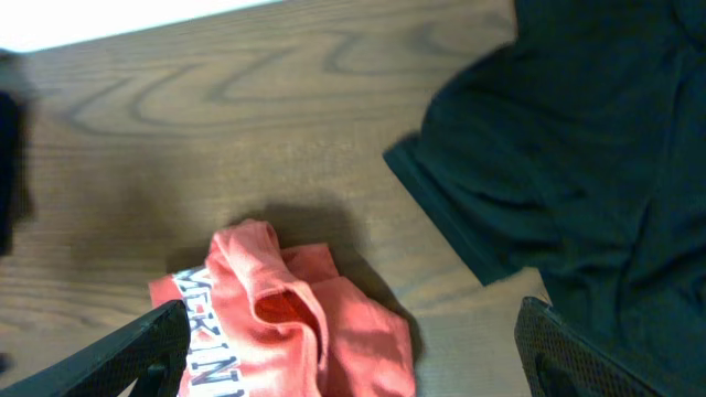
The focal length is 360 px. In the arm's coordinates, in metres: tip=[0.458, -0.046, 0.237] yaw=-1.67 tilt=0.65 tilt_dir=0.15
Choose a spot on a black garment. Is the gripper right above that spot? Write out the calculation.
Black garment: at (549, 169)
Going straight down, the gripper lands at: (400, 286)
Gap right in the image ≈ 0.132 m
Gap up in the image ≈ 0.102 m
Image right, in the arm's axes = (cos(yaw), sin(yaw)) = (cos(-1.67), sin(-1.67)) = (-0.099, -0.995)
Image up, in the arm's axes = (-sin(yaw), cos(yaw)) = (0.995, -0.099)
Move = gap right · image right + gap up · image up = 0.132 · (-0.099, -0.995) + 0.102 · (0.995, -0.099) = (0.088, -0.141) m
Goal = tip + move = (0.458, -0.046) + (0.088, -0.141) = (0.546, -0.187) m
Length of the move = √(0.088² + (-0.141)²) = 0.166 m
Lined up (within 0.02 m)? 0.166 ≥ 0.02, so no
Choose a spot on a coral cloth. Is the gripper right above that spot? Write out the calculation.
Coral cloth: at (295, 338)
Going straight down, the gripper lands at: (400, 286)
Gap right in the image ≈ -0.076 m
Gap up in the image ≈ -0.037 m
Image right, in the arm's axes = (cos(yaw), sin(yaw)) = (cos(-1.67), sin(-1.67)) = (-0.099, -0.995)
Image up, in the arm's axes = (-sin(yaw), cos(yaw)) = (0.995, -0.099)
Move = gap right · image right + gap up · image up = -0.076 · (-0.099, -0.995) + (-0.037) · (0.995, -0.099) = (-0.029, 0.079) m
Goal = tip + move = (0.458, -0.046) + (-0.029, 0.079) = (0.429, 0.033) m
Length of the move = √((-0.029)² + 0.079²) = 0.084 m
Lined up (within 0.02 m)? 0.084 ≥ 0.02, so no
